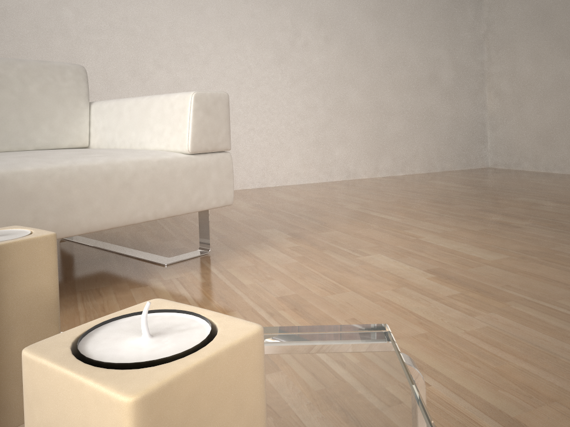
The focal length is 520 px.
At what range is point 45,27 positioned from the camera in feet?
9.79

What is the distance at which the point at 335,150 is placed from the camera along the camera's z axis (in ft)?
12.9

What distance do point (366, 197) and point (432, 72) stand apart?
171 centimetres

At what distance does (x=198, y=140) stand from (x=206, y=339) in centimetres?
148

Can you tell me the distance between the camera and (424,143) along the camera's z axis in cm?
426

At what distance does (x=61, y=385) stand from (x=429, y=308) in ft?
4.00

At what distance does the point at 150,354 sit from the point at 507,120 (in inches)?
182

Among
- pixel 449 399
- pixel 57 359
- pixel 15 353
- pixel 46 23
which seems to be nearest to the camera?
pixel 57 359

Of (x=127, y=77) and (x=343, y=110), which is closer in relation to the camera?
(x=127, y=77)

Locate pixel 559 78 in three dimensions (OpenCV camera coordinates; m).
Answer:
(2.08, -1.01, 3.80)

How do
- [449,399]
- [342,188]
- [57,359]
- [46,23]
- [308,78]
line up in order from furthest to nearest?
1. [308,78]
2. [342,188]
3. [46,23]
4. [449,399]
5. [57,359]

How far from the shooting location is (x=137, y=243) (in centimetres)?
211

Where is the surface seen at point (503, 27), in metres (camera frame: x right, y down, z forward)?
(1.85, -1.56, 4.18)

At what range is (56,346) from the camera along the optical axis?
0.66 ft

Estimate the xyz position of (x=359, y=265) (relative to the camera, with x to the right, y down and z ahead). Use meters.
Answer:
(0.24, 0.16, 1.69)

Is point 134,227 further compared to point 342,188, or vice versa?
point 342,188

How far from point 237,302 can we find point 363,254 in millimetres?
585

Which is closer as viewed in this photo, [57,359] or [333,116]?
[57,359]

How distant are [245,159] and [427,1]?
6.76 feet

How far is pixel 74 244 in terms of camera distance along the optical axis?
2.14 meters

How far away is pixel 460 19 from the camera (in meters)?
4.24

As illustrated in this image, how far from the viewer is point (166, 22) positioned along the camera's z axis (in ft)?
10.7

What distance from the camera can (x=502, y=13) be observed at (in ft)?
13.7
